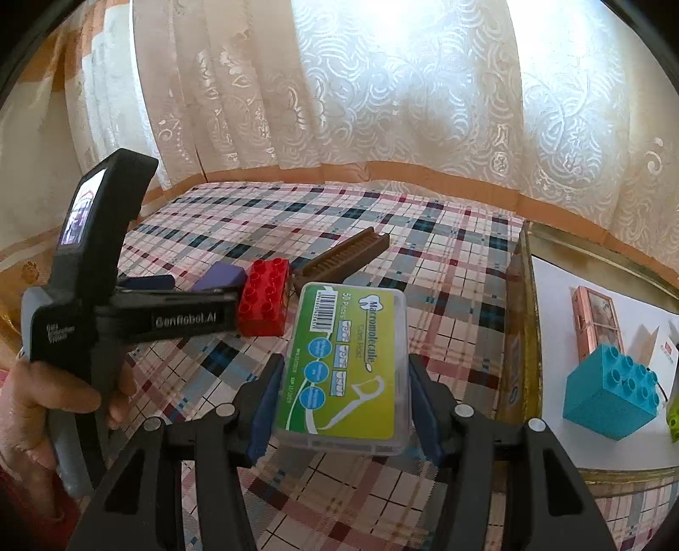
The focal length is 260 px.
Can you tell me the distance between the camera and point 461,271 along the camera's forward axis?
0.21m

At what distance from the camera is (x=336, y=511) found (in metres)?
0.09

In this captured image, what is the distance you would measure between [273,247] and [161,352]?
151mm

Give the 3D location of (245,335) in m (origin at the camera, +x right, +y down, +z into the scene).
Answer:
(-0.070, 0.031, 0.178)

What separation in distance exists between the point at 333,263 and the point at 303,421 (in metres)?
0.14

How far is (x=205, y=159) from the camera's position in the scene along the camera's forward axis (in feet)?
1.47

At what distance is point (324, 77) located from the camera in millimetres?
247

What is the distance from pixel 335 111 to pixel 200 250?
0.25 m

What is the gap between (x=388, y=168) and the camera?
337 mm

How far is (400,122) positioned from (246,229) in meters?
0.25

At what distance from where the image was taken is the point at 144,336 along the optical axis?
9.8 centimetres

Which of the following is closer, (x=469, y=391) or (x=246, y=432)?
(x=246, y=432)

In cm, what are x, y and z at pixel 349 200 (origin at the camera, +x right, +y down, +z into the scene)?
(0.9, -12.1, 32.9)

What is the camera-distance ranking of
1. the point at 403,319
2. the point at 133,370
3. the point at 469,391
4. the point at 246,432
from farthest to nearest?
1. the point at 133,370
2. the point at 469,391
3. the point at 403,319
4. the point at 246,432

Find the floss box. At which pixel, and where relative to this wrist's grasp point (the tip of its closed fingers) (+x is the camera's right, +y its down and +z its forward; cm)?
(344, 360), offset (0.0, -0.9, -2.8)

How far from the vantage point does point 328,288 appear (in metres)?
0.12

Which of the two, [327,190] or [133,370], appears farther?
[327,190]

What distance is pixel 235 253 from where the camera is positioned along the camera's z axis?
26.2 centimetres
